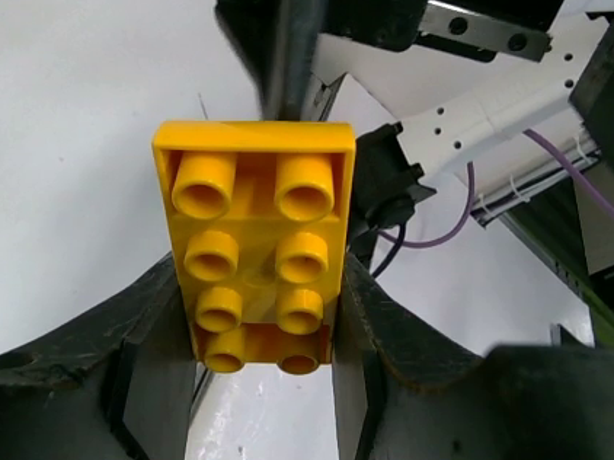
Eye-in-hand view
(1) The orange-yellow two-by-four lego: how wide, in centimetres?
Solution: 3.1
